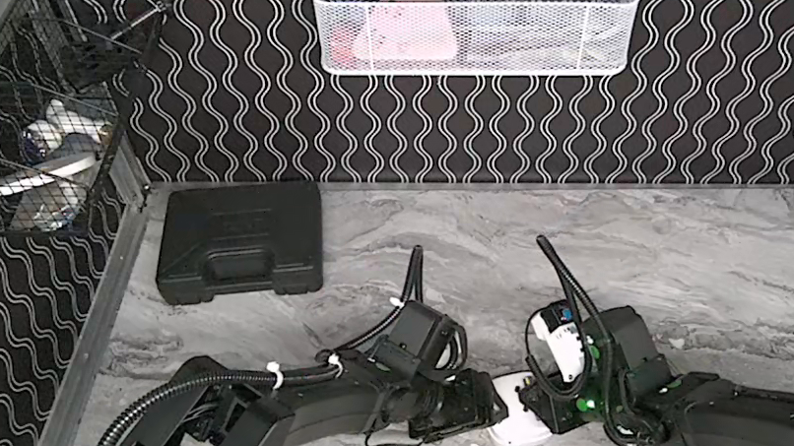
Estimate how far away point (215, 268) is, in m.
1.06
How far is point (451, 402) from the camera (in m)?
0.84
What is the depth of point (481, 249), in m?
1.16
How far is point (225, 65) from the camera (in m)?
1.10
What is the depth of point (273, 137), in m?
1.21
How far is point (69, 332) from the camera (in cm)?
108.6
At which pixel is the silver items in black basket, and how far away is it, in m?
(57, 150), 0.877 m
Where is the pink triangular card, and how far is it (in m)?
(410, 23), 0.882 m
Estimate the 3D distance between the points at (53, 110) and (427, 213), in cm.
55.1
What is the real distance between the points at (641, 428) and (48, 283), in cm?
81.5
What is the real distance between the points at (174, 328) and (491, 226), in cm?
50.2
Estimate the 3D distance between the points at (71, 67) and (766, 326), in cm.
100.5
